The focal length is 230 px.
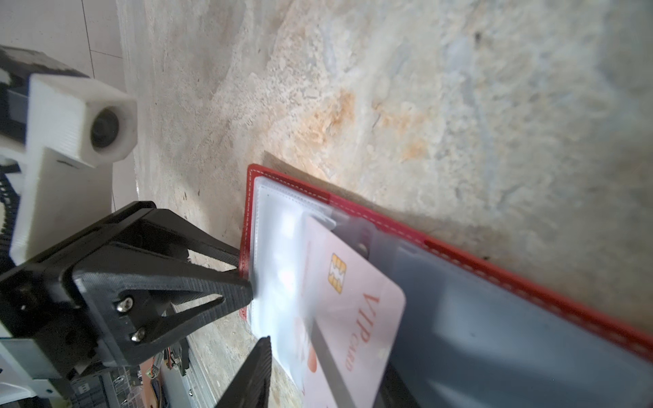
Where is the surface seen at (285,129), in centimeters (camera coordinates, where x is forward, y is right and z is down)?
(12.0, -1.6, -4.5)

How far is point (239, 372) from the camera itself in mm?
75

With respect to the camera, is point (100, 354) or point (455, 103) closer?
point (455, 103)

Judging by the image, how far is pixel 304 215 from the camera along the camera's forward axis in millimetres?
110

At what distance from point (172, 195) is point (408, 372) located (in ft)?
1.076

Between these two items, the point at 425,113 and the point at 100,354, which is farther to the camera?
the point at 100,354

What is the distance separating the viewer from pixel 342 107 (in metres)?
0.092

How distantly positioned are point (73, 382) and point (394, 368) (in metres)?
0.171

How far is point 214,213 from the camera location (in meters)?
0.207

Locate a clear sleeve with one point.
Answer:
[275, 247]

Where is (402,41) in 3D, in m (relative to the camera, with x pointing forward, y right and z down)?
(0.072, 0.028, -0.053)

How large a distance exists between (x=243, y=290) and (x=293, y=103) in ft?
0.337

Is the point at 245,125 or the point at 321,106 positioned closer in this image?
the point at 321,106

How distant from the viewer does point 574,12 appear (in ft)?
0.156

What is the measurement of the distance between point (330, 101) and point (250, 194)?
0.074 meters

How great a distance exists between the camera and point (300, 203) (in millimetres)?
112

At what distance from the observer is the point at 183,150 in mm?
249

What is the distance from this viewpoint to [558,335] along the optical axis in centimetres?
5.4
